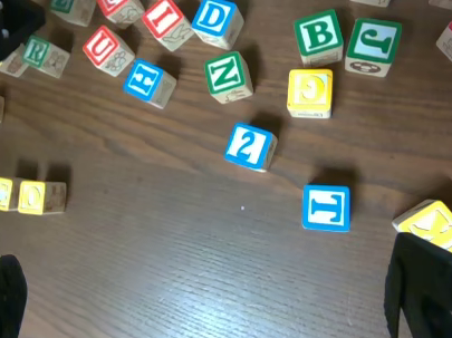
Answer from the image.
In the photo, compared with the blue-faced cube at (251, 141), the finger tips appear lower.
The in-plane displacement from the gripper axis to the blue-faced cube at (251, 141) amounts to 4.1cm right and 3.9cm down.
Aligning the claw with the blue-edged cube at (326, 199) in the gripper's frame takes 8.8cm right and 6.6cm down.
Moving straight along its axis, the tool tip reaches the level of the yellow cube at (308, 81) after 18.4cm.
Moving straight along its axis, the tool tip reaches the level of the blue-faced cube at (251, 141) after 17.4cm.
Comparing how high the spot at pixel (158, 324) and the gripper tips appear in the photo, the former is lower.
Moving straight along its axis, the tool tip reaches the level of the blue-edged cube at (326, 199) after 13.7cm.
